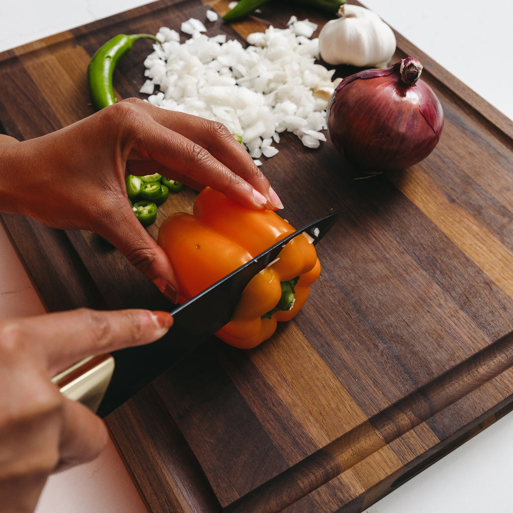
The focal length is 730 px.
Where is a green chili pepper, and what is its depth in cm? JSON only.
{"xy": [108, 67], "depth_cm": 61.2}
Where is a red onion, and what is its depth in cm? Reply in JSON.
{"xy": [385, 117], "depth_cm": 52.8}
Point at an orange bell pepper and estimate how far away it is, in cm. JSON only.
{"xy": [233, 249], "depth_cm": 47.1}
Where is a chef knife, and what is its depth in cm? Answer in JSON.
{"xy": [192, 323], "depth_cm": 43.3}
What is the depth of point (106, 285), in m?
0.518
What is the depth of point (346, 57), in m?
0.622
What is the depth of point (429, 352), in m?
0.499
